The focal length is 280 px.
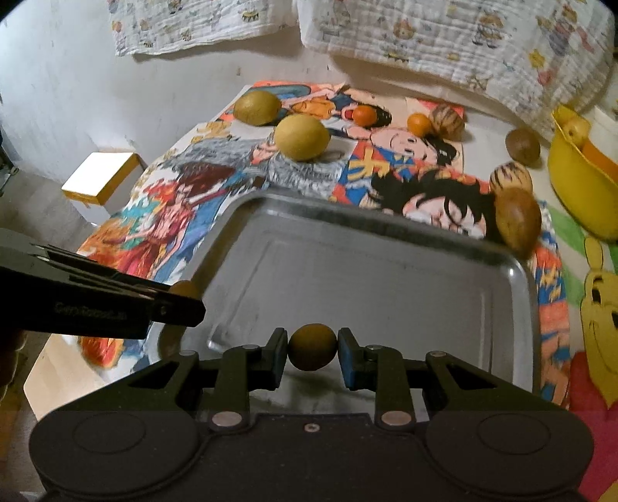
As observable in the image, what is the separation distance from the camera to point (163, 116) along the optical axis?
646 millimetres

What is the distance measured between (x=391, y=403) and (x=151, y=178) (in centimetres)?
37.4

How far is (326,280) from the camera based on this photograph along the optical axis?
241 mm

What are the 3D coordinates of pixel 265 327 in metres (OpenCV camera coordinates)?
(-0.036, 0.048, 0.220)

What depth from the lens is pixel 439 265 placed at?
0.242 meters

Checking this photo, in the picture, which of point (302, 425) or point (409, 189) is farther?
point (409, 189)

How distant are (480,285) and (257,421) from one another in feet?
0.783

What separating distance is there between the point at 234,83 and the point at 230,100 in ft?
0.160

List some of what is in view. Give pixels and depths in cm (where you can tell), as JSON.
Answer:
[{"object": "cartoon-printed cloth", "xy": [386, 162], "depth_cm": 32.3}, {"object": "yellow bowl", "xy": [575, 185]}, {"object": "metal tray", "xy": [386, 278], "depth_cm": 23.8}]

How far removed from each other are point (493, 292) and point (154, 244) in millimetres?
341

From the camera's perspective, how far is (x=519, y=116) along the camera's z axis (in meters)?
0.305

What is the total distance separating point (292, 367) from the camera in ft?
0.661

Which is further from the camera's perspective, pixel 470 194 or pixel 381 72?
pixel 381 72

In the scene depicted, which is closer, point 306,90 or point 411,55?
point 411,55

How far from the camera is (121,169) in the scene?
80.4 cm

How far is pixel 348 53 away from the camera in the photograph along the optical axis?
0.326 meters

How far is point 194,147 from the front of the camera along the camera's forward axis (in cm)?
35.1

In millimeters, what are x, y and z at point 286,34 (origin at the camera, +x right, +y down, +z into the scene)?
(-44, -396, 376)
